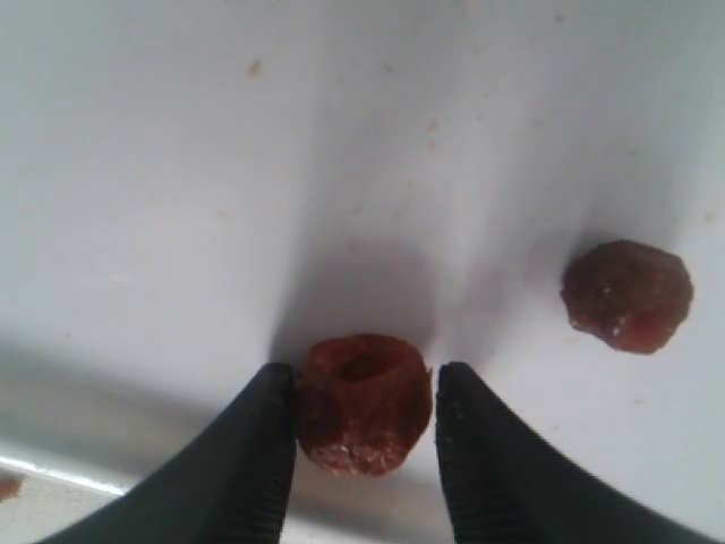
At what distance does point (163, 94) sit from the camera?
10.9 cm

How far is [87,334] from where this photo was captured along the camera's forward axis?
0.118 m

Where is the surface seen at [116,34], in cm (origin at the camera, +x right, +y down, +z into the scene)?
(-4.6, -4.0, 10.6)

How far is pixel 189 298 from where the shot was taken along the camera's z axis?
119 mm

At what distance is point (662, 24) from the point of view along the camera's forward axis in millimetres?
119

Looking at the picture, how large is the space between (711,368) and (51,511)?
16.1cm

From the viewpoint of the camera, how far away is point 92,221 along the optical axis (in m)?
0.112

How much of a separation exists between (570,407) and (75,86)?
0.130m

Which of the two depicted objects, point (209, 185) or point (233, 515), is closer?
point (233, 515)

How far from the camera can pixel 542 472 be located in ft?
0.251

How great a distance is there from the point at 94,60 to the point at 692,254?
0.135 m

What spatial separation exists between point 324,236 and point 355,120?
2.5 cm

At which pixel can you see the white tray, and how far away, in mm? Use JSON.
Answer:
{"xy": [227, 171], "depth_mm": 113}

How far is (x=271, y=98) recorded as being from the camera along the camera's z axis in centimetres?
11.1

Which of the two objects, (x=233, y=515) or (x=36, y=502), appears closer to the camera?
(x=233, y=515)

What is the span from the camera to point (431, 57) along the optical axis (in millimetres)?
114

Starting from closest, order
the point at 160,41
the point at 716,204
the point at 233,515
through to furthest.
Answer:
the point at 233,515
the point at 160,41
the point at 716,204

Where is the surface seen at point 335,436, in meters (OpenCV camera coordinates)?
(-0.005, 0.035, 0.105)
